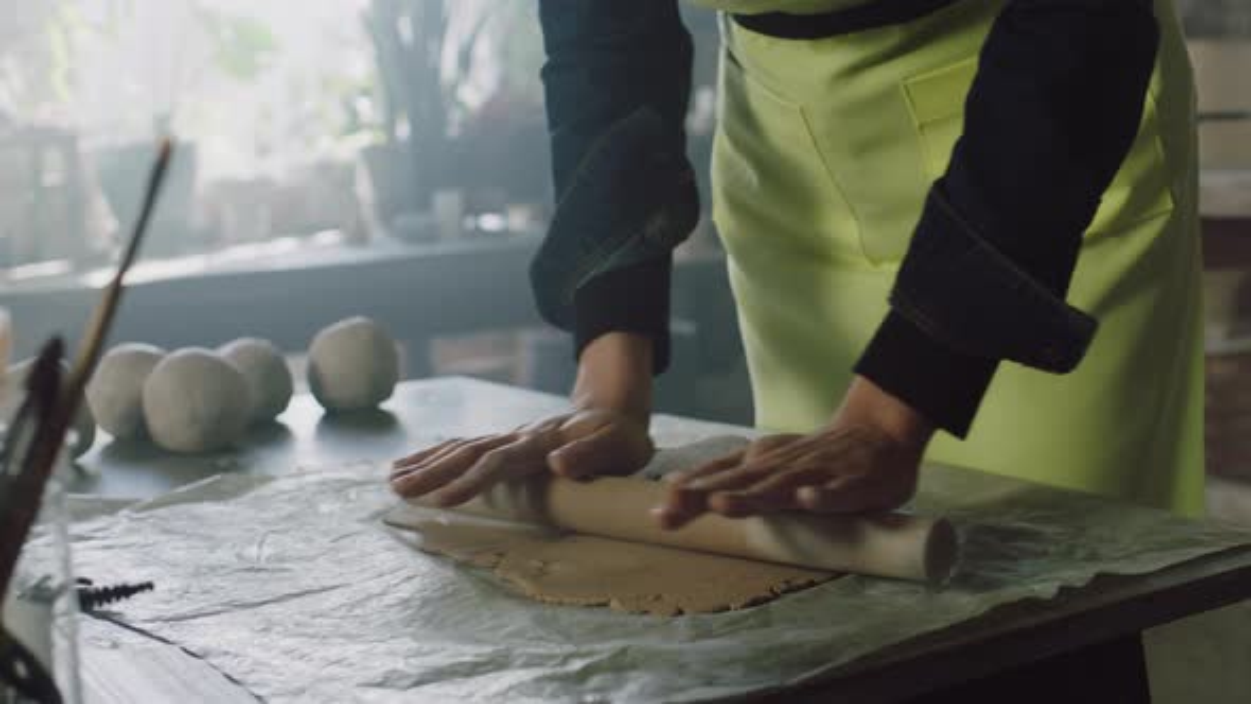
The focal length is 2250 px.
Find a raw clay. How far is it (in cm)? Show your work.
Position in the image: (607, 556)
Endpoints: (386, 518), (832, 577)
Span in pixels = sqrt((832 - 386)**2 + (577 - 518)**2) = 450 px
Physical span ~ 29.1 cm
Depth = focal length * physical span / span in pixels = 2250 * 29.1 / 450 = 145.5 cm
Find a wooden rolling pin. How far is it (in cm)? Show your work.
Position in the image: (730, 535)
Endpoints: (412, 501), (955, 556)
Span in pixels = sqrt((955 - 412)**2 + (556 - 501)**2) = 546 px
Physical span ~ 35.0 cm
Depth = focal length * physical span / span in pixels = 2250 * 35.0 / 546 = 144.2 cm
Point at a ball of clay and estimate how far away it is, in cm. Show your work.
Position in the image: (196, 401)
Endpoints: (145, 397), (251, 408)
Span in pixels = sqrt((251 - 145)**2 + (408 - 397)**2) = 107 px
Physical span ~ 9.3 cm
Depth = focal length * physical span / span in pixels = 2250 * 9.3 / 107 = 195.6 cm
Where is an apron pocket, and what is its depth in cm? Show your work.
Position in the image: (1118, 198)
Endpoints: (904, 96), (1173, 200)
Span in pixels = sqrt((1173 - 904)**2 + (200 - 96)**2) = 288 px
Physical span ~ 22.6 cm
Depth = focal length * physical span / span in pixels = 2250 * 22.6 / 288 = 176.6 cm
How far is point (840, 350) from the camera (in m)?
1.941
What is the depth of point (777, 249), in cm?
197.3
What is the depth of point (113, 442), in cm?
202.0
